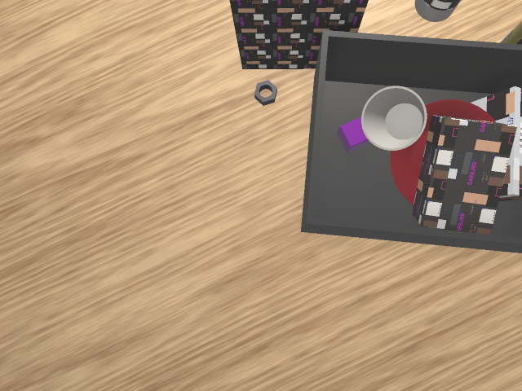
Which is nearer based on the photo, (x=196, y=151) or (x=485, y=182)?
(x=485, y=182)

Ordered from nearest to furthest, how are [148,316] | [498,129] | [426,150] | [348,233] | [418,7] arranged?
[498,129]
[426,150]
[348,233]
[148,316]
[418,7]

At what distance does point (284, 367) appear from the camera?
0.781 meters

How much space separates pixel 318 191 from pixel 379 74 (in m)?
0.235

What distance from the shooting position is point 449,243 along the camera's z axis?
74.9 centimetres

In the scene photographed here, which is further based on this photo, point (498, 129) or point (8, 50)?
point (8, 50)

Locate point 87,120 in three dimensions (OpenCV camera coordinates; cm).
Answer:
(-33.3, -14.5, 86.4)

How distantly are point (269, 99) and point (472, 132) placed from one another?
0.358 metres

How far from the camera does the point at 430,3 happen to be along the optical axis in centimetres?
82.2

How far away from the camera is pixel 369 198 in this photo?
81.7cm

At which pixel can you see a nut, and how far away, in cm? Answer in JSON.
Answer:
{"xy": [262, 87], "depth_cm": 84.7}

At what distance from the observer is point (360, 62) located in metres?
0.765

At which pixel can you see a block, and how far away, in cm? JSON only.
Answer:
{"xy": [352, 135], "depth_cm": 79.2}

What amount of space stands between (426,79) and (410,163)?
173 millimetres

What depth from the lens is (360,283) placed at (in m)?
0.797

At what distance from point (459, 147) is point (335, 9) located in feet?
0.883

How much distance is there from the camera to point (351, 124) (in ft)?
2.608

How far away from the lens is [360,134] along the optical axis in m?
0.791

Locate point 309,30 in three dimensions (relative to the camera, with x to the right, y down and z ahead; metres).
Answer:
(0.078, -0.264, 0.720)
